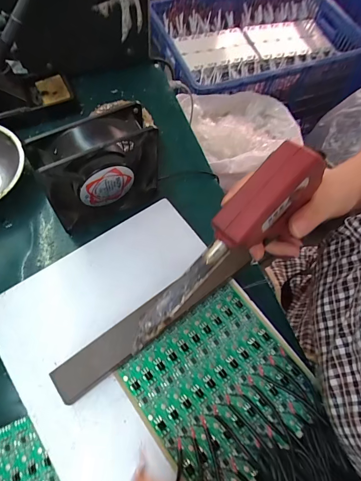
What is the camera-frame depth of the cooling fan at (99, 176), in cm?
34.2
